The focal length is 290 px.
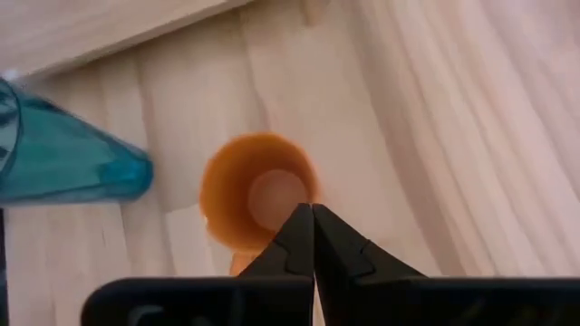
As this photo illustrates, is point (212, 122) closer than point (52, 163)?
No

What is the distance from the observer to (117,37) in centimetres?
31.2

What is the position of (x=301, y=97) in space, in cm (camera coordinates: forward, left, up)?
(31.6, -1.5, 7.3)

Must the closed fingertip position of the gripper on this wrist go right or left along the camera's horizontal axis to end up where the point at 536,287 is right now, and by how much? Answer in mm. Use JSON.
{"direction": "right", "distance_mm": 18}

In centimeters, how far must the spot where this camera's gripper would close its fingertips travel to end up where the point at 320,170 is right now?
19.1

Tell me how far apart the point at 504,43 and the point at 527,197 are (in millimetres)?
157

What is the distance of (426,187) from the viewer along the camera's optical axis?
0.926ft

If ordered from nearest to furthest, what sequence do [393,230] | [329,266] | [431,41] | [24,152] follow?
[329,266] → [24,152] → [393,230] → [431,41]

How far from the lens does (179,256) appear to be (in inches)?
11.93

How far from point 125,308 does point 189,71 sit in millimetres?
345

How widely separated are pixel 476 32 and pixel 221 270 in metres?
0.36

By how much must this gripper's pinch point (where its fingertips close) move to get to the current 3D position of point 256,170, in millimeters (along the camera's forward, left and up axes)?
(181, 41, 13)

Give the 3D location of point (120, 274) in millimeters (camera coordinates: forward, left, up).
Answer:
(308, 176, -116)

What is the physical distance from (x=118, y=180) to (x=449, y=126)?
324 mm

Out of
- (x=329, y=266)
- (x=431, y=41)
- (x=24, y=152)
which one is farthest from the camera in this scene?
(x=431, y=41)

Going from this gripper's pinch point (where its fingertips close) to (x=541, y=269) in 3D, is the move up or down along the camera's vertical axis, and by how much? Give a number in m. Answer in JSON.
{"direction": "down", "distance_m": 0.073}

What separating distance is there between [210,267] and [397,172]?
209 millimetres

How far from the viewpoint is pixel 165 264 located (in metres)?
0.30

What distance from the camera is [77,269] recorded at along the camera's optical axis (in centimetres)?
31.6

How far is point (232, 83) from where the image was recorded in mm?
330

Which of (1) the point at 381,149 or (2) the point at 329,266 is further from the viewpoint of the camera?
(1) the point at 381,149

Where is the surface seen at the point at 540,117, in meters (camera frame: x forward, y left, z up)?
(0.279, -0.243, 0.046)

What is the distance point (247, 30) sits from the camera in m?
0.34

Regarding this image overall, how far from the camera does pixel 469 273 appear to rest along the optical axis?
10.39 inches

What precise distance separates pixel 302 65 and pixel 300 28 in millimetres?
46

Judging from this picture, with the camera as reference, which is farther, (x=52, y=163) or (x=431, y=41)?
(x=431, y=41)

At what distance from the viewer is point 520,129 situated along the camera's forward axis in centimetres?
28.0
